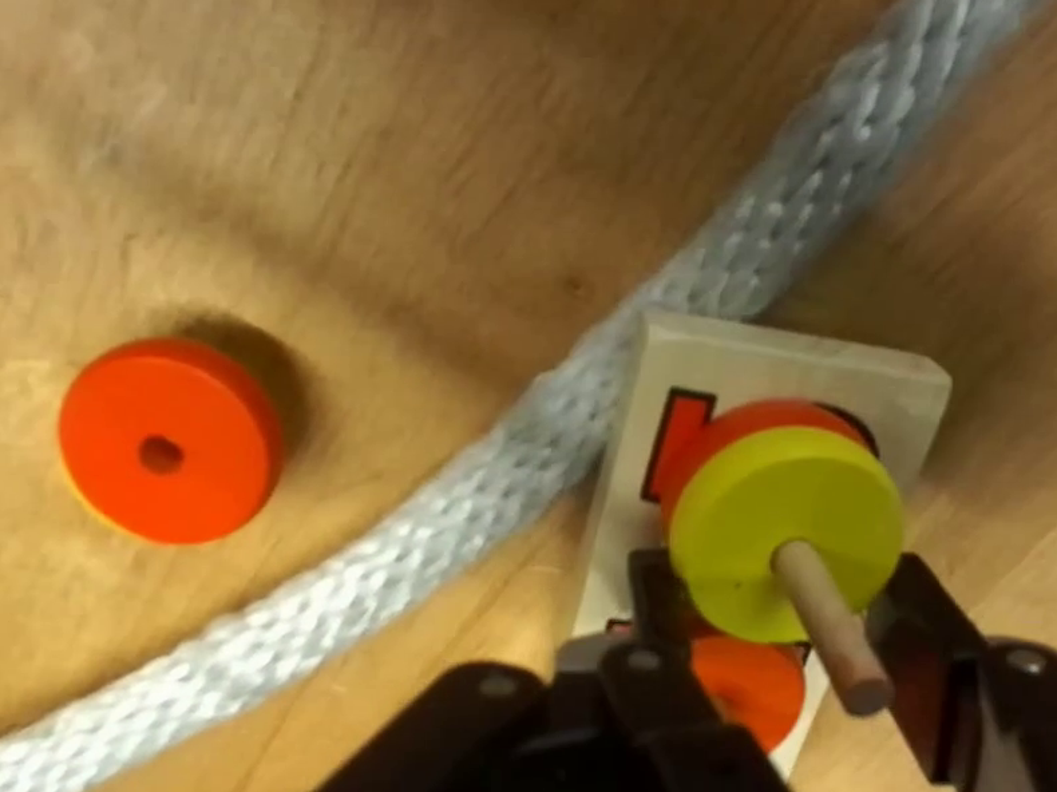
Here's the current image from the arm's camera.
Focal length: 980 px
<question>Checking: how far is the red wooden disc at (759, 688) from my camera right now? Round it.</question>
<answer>7 inches.</answer>
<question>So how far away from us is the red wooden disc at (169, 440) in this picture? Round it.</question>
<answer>7 inches.</answer>
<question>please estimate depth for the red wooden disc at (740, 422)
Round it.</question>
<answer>6 inches.</answer>
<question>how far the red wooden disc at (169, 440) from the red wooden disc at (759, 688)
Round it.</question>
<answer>4 inches.</answer>
